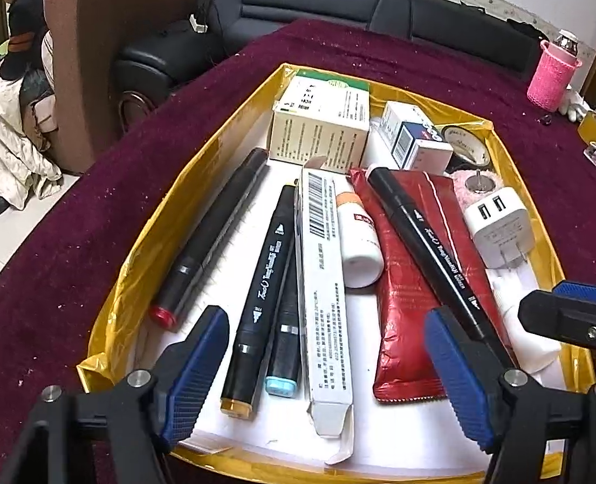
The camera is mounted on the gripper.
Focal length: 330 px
The depth of the spot at pixel (587,54) is 114.5 centimeters.
The depth of the spot at pixel (574,104) is 49.6 centimeters.
The depth of the spot at pixel (46,174) is 121.5 centimeters.
The depth of the spot at pixel (273,387) is 12.8 centimeters.
The depth of the spot at pixel (118,335) is 10.5 centimeters.
The depth of the spot at pixel (278,24) is 127.9 centimeters.
